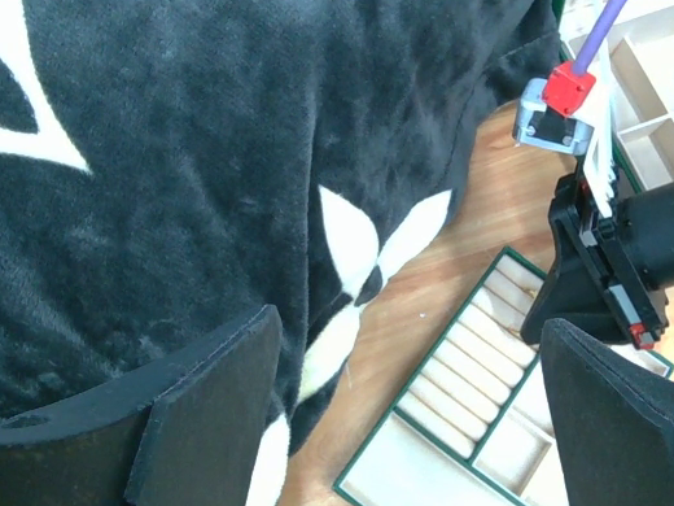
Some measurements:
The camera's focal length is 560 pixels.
viewer distance to the spot at pixel (x=535, y=46): 41 cm
sensor-to-spot at pixel (x=116, y=79) distance: 26 cm
depth at the spot at pixel (x=272, y=66): 26 cm
the spot at pixel (x=296, y=152) depth: 27 cm
Euclidean the spot at pixel (x=629, y=219)–the spot at pixel (x=272, y=66): 20 cm
depth of the spot at pixel (x=498, y=363): 40 cm
distance from camera to the spot at pixel (x=629, y=219): 29 cm
